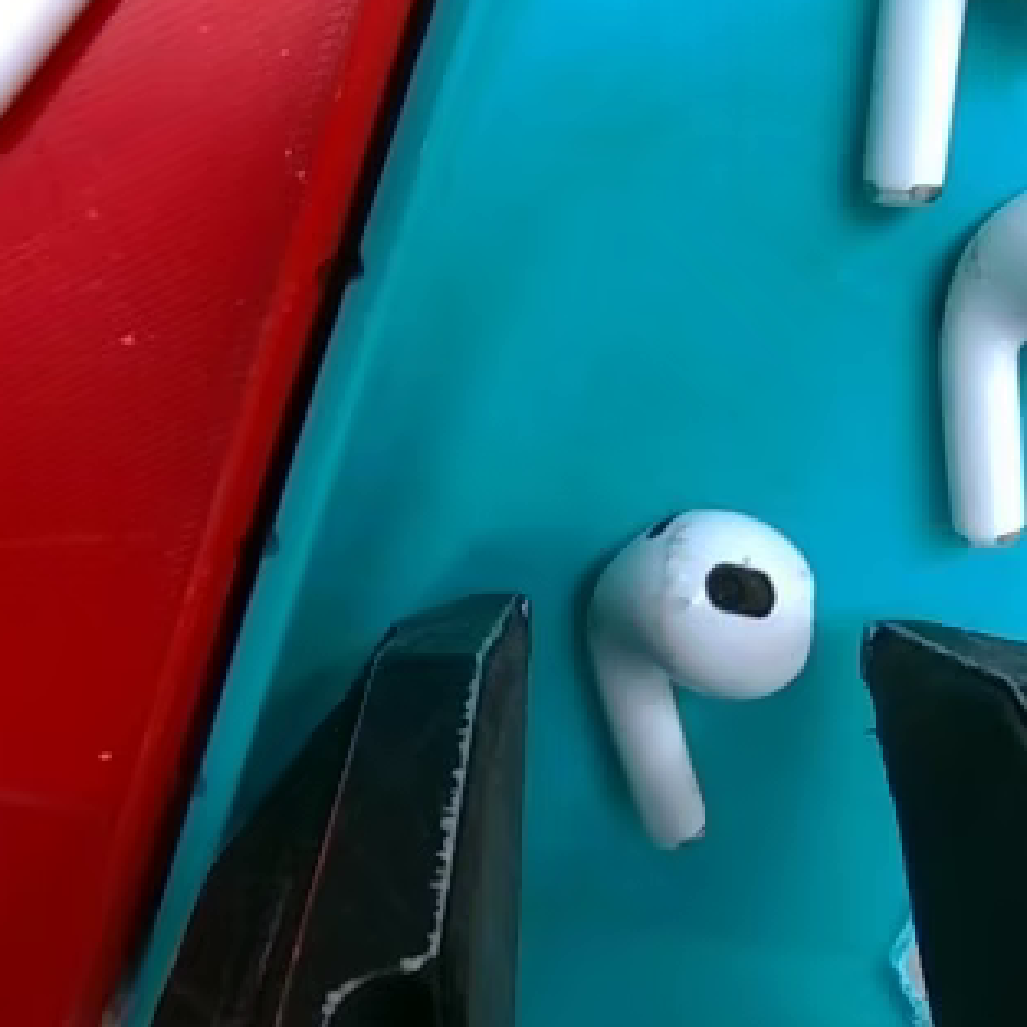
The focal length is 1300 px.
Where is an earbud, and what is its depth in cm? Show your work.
Pixel: (703, 605)
Edge pixels: (621, 755), (761, 522)
Span in pixels = sqrt((761 - 621)^2 + (755 - 522)^2) = 272 px
Actual span: about 2.1 cm
Distance from the camera = focal length * actual span / span in pixels = 1300 * 2.1 / 272 = 10.0 cm
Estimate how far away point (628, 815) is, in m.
0.11
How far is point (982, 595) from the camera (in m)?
0.11
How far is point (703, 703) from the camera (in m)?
0.11
